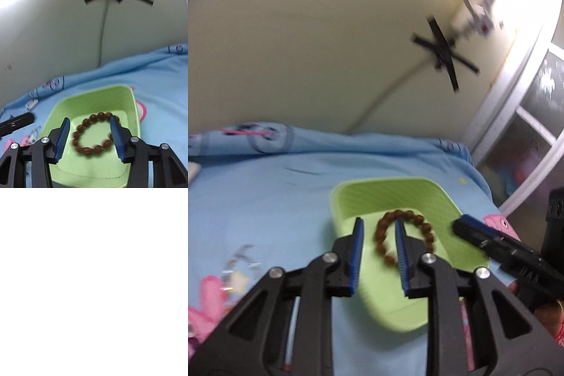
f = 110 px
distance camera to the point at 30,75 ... 39 centimetres
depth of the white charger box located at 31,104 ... 42 centimetres
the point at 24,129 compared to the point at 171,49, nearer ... the point at 171,49
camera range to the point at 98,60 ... 34 centimetres
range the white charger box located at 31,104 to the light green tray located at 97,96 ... 35 centimetres
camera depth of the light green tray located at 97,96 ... 22 centimetres
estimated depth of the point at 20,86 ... 44 centimetres
